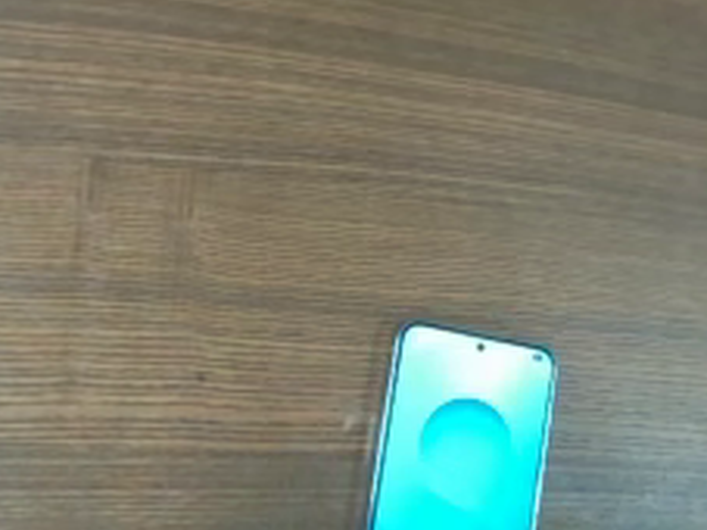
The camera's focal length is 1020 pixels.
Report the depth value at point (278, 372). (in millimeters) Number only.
380
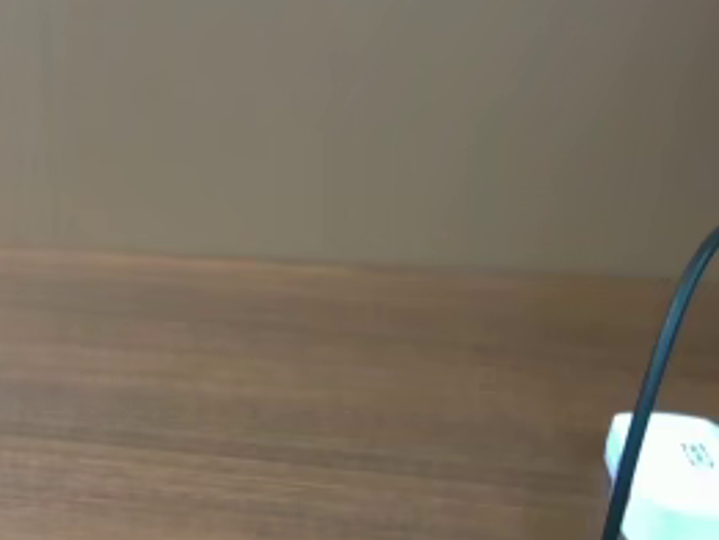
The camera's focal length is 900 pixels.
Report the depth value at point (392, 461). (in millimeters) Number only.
433
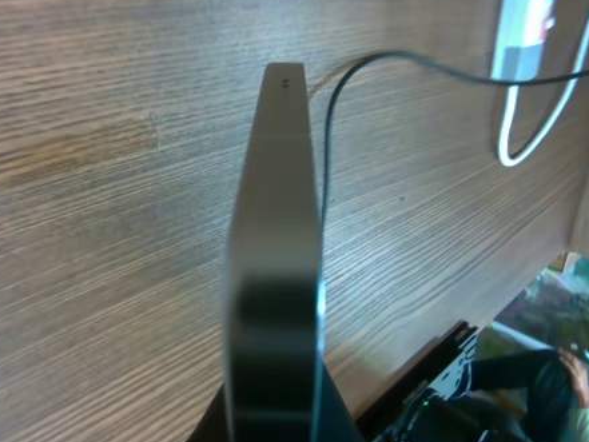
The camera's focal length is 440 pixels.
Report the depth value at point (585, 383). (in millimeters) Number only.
1597
